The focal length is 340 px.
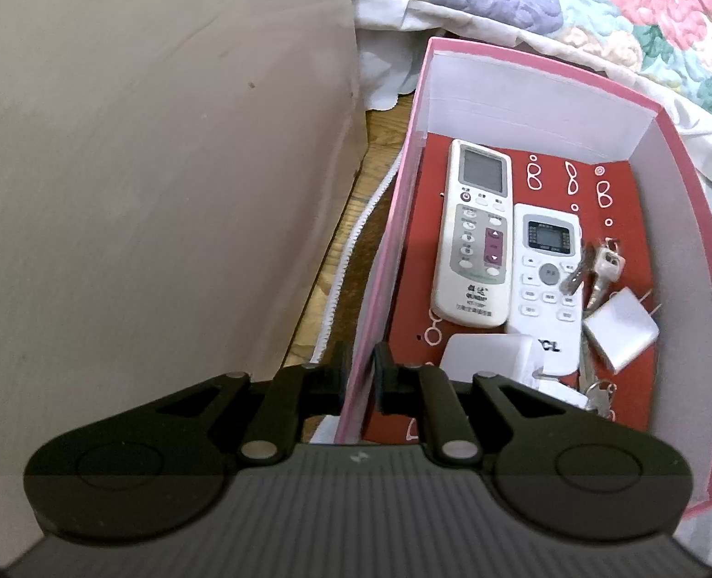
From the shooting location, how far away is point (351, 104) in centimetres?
23.4

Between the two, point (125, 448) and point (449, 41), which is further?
point (449, 41)

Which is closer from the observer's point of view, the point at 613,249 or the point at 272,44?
the point at 272,44

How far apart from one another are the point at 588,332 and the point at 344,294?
0.177 m

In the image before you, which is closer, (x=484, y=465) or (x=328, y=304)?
(x=484, y=465)

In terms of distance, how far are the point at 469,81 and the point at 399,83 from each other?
0.355 feet

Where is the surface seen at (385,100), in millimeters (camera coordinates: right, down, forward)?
(30, -192, 311)

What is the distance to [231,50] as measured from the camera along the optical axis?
0.098 m

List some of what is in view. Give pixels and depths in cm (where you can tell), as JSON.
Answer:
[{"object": "white charger", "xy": [620, 329]}, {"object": "keys", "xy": [602, 267], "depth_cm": 19.9}, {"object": "pink box", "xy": [526, 87], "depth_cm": 20.5}]

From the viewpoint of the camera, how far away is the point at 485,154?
24.1 cm

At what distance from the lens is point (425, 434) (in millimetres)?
67

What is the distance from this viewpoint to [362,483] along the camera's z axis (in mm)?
51

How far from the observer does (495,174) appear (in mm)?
235

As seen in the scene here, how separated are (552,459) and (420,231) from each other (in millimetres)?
194

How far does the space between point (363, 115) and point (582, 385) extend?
27.0 centimetres

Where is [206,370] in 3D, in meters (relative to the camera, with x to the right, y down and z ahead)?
(-0.073, 0.040, 0.153)

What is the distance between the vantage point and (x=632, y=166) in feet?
0.705

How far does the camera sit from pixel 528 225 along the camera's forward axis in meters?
0.221
